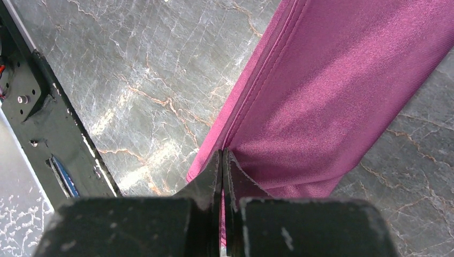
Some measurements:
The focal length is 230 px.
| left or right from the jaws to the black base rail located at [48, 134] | left |
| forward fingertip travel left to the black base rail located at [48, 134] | 3.4 in |
